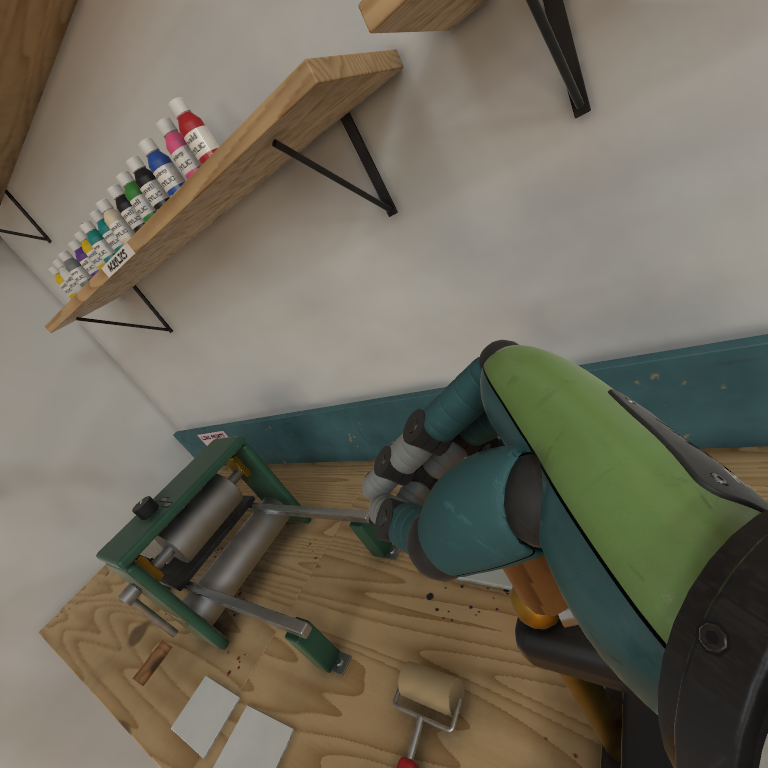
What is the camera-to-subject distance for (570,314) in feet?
1.864

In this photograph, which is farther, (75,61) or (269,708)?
(75,61)

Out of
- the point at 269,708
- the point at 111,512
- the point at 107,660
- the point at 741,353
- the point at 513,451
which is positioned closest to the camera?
the point at 513,451

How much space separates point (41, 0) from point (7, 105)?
0.255 meters

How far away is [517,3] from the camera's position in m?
0.399

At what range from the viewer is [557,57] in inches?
14.02

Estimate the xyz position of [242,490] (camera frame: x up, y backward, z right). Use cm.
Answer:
(-30.8, -115.3, -41.0)

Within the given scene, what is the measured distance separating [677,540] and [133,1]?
86.1cm

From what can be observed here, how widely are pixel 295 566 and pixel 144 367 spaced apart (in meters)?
0.879

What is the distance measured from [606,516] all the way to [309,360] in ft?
2.776

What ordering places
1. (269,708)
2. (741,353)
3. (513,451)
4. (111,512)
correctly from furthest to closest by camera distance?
(111,512) > (269,708) > (741,353) > (513,451)

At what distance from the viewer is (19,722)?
1048mm

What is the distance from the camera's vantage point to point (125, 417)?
134.0 centimetres

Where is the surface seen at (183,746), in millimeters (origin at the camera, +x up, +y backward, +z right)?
(-529, -581, -293)

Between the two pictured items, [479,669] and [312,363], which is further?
[312,363]

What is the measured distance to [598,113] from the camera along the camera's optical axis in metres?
0.423

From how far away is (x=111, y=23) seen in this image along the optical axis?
0.602 metres

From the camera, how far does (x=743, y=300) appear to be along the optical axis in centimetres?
46.8

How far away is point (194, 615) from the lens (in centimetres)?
65.8

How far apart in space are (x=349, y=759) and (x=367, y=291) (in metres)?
0.645

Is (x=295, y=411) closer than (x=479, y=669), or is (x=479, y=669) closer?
(x=479, y=669)

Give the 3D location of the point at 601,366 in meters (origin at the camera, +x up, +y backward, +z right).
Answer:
(0.024, -0.554, 0.302)

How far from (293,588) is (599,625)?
2.520 ft
